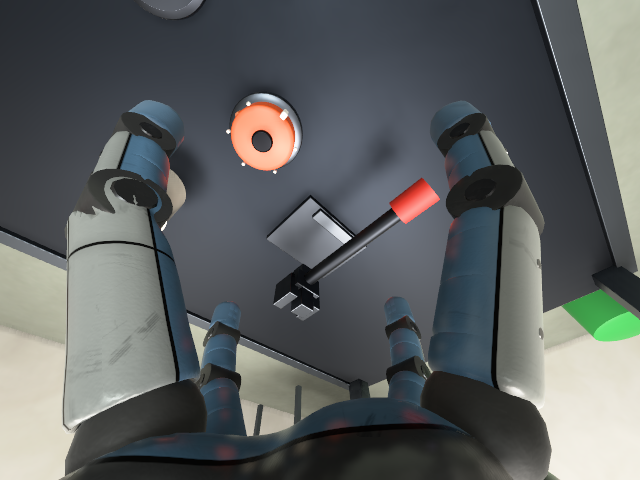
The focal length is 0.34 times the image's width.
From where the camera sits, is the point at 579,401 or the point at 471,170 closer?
the point at 471,170

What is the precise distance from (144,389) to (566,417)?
3.527 meters

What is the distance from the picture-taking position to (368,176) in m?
0.463

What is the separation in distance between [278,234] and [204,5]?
1.189 feet

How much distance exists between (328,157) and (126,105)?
0.334 metres

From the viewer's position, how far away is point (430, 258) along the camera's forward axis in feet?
1.958

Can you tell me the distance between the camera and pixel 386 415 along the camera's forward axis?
0.096 feet

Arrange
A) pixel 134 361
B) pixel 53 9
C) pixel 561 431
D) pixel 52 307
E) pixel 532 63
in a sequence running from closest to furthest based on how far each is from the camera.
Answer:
1. pixel 134 361
2. pixel 53 9
3. pixel 532 63
4. pixel 52 307
5. pixel 561 431

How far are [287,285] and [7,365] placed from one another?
9.754ft

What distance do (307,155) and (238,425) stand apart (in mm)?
410

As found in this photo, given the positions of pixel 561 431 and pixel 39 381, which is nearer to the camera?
pixel 39 381

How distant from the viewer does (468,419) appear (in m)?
0.038

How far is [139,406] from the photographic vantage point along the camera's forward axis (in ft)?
0.122

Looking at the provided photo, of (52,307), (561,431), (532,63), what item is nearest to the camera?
(532,63)

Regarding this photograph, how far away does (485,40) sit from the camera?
13.60 inches

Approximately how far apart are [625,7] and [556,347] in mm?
2857

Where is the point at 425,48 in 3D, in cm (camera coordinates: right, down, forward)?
(15.4, -28.0, 34.9)

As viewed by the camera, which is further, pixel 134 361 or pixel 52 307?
pixel 52 307

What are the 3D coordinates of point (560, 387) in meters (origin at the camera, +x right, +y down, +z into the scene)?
(2.335, 1.432, 2.317)

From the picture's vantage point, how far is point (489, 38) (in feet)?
1.130

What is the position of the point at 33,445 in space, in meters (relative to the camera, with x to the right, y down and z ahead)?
(-2.125, 1.524, 1.770)

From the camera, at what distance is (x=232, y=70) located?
1.170ft

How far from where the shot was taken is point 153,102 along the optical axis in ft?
0.301
